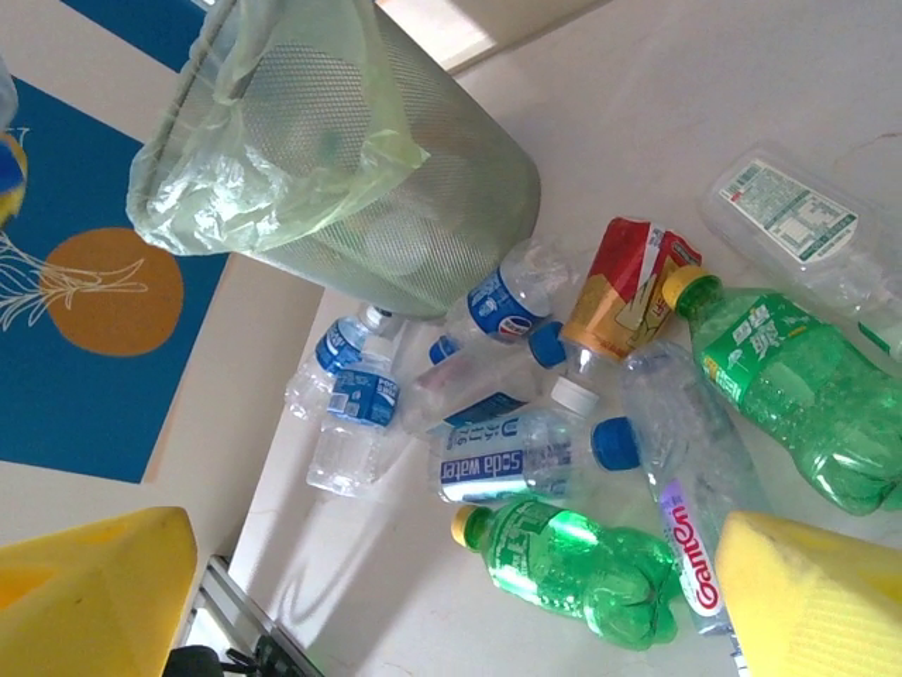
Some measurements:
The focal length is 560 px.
<question>Tap the green bottle at x=784, y=366 on its left side, camera view. Does the green bottle at x=784, y=366 end up farther or closer, relative to the white cap at x=568, y=394? Return JSON.</question>
<answer>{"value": "farther"}</answer>
<question>Printing this photo line by line beginning at the top, would the yellow cap at x=684, y=275 start printing later than the white cap at x=568, y=394? Return JSON.</question>
<answer>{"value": "no"}</answer>
